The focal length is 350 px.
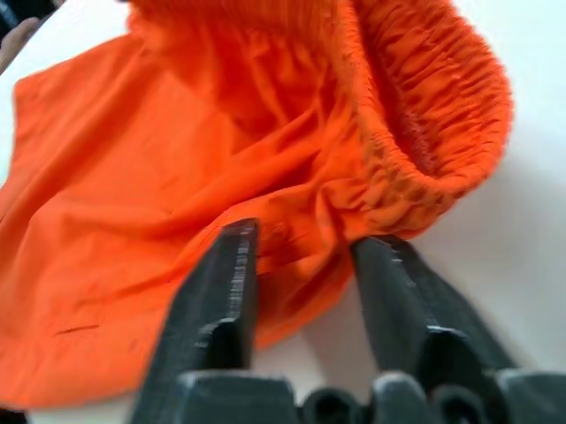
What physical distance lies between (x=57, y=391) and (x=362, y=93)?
5.89 inches

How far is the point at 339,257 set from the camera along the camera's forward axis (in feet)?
0.309

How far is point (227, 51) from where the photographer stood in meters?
0.143

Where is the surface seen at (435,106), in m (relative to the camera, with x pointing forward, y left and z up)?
(0.089, -0.040, 0.027)

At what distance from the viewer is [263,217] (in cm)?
10.6

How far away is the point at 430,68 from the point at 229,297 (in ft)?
0.250

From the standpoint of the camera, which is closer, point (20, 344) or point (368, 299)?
point (368, 299)

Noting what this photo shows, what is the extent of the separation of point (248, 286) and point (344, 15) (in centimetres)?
7.1

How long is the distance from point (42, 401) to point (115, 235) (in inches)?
2.73

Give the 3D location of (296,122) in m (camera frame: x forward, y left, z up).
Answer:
(0.129, -0.007, 0.032)

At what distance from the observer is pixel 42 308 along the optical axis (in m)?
0.156

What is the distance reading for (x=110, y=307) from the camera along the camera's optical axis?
0.463ft

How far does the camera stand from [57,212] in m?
0.182

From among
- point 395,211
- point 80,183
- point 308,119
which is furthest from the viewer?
point 80,183

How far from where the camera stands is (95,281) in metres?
0.149

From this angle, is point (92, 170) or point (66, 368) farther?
point (92, 170)

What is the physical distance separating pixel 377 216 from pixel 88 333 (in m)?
0.124

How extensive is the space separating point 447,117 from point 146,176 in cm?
14.3

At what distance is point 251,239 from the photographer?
3.33 inches

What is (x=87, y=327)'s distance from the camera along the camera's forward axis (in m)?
0.140

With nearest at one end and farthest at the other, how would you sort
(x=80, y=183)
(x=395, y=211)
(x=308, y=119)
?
(x=395, y=211)
(x=308, y=119)
(x=80, y=183)

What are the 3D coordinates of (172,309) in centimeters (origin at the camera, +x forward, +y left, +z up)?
(6.6, 2.0, -1.9)

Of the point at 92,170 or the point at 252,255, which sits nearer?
the point at 252,255
